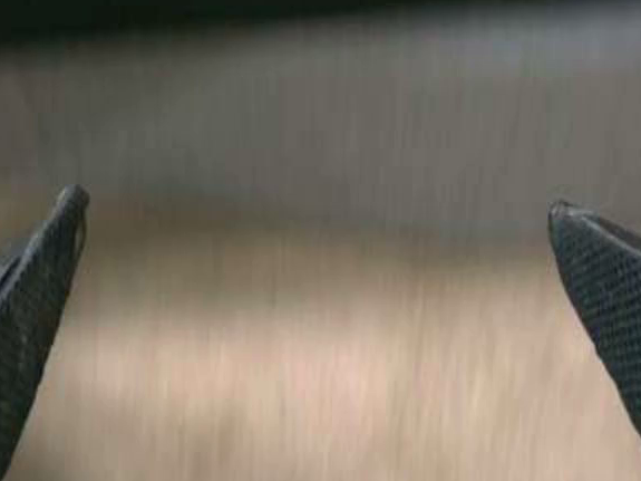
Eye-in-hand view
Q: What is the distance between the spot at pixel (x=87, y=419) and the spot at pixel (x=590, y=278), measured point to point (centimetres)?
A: Roughly 42.0 centimetres in a straight line.
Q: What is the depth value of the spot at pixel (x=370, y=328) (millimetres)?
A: I'd estimate 482 millimetres.
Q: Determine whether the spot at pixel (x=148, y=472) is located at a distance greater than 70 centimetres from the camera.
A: No
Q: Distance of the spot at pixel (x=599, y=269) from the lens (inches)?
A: Close to 4.3 inches.
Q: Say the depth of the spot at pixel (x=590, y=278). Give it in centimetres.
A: 11.3 centimetres from the camera.
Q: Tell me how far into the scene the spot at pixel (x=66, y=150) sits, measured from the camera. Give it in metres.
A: Roughly 0.534 metres.
